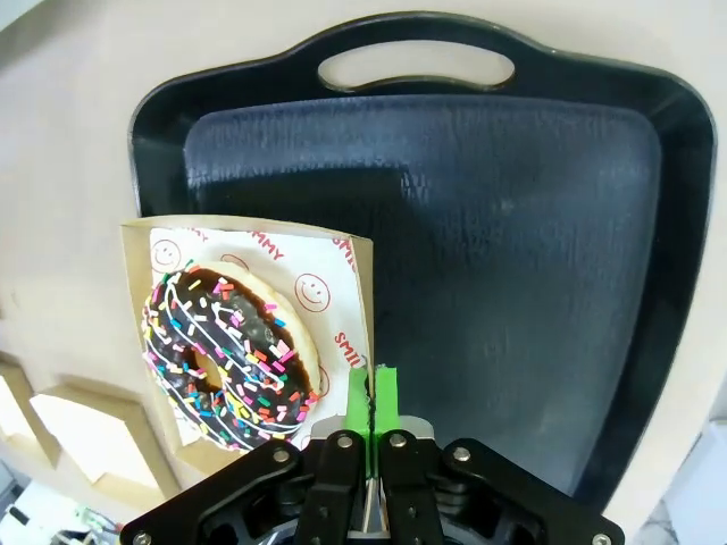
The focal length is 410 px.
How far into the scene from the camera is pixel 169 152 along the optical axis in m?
0.193

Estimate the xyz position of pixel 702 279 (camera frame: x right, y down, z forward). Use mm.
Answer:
(195, -2, 185)

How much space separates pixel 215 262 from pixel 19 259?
10.12 inches

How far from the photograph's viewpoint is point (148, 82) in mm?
183

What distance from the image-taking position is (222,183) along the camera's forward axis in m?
0.204

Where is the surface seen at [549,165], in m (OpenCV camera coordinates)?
(0.084, -0.055, 0.176)

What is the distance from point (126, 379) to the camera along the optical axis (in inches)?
11.09

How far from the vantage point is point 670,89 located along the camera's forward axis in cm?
13.2

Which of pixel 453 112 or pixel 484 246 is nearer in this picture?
pixel 453 112

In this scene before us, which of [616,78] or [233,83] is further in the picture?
[233,83]

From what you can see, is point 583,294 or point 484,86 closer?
point 484,86

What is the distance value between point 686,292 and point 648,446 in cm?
14.6

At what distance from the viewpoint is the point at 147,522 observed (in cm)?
7.1

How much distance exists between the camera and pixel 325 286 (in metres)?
0.152

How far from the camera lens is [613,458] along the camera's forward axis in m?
0.221

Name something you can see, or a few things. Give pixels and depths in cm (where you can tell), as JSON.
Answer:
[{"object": "sprinkled donut", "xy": [256, 380], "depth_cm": 15.2}, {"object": "cardboard box", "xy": [256, 227]}]

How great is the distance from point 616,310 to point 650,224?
0.051 metres

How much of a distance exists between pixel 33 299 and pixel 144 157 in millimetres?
210
